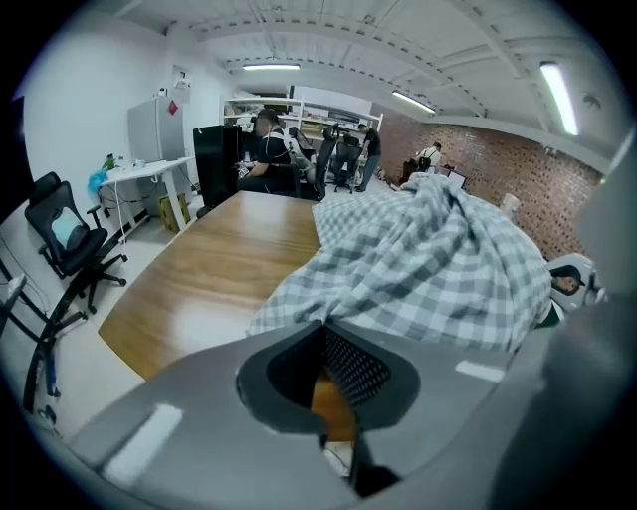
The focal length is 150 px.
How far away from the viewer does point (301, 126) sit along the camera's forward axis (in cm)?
269.1

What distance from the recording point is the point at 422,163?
2.48 m

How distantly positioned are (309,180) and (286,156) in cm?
30.3

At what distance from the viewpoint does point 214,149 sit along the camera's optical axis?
1105 millimetres

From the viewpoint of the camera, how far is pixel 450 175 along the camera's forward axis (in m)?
2.27

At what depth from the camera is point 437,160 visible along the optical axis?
7.799ft

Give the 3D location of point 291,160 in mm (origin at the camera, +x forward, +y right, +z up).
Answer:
(1211, -252, 783)

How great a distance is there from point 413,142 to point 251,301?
5.15 metres

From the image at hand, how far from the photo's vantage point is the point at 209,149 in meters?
1.09

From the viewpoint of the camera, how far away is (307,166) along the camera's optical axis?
1264 mm

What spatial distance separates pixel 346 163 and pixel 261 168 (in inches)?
73.52

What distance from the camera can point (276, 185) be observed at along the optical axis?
1313 mm

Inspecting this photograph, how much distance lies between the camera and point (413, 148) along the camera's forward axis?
3333 millimetres

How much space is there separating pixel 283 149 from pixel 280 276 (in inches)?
51.83

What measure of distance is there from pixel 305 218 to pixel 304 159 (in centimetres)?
108.8

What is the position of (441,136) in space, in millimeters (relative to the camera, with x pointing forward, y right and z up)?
(2522, 2961, 2731)

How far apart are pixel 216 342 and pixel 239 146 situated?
1.97m

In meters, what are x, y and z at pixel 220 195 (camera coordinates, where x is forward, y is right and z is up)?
(1.374, -1.046, 0.565)
